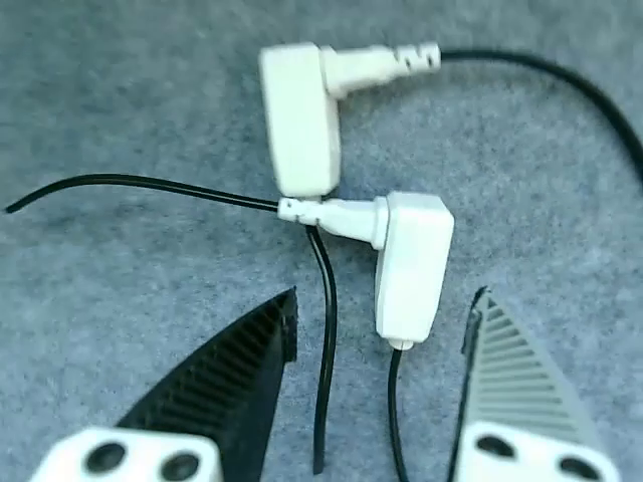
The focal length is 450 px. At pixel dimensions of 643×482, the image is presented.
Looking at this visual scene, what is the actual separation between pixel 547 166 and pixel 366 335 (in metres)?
0.095

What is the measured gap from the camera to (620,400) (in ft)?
0.563

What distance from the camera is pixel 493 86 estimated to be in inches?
6.25

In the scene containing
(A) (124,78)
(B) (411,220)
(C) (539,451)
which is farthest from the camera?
(A) (124,78)

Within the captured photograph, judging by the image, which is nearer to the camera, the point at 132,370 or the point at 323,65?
the point at 323,65

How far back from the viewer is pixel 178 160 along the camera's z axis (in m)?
0.194

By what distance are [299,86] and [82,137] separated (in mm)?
113

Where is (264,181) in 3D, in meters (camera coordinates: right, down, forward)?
(-0.024, -0.025, 0.187)

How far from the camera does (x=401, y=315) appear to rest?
0.156 metres

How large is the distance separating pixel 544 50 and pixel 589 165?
4.2 centimetres

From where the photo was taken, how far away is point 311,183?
156 millimetres

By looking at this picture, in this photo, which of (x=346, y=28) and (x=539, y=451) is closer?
(x=539, y=451)

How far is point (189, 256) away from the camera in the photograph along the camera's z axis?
20.2 cm

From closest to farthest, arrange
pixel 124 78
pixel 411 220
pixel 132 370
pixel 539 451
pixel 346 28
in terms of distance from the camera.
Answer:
1. pixel 539 451
2. pixel 411 220
3. pixel 346 28
4. pixel 124 78
5. pixel 132 370

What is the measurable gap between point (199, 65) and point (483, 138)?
0.114 meters

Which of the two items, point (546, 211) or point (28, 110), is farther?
point (28, 110)

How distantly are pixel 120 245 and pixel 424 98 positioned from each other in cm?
14.8

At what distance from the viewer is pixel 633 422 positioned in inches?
6.77

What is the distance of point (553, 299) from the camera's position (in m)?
0.170

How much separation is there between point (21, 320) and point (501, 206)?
23.6 centimetres

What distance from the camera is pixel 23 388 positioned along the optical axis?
9.58 inches

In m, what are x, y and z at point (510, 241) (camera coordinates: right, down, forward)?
(0.070, 0.000, 0.169)

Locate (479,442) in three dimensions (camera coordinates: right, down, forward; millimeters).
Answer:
(26, 33, 75)
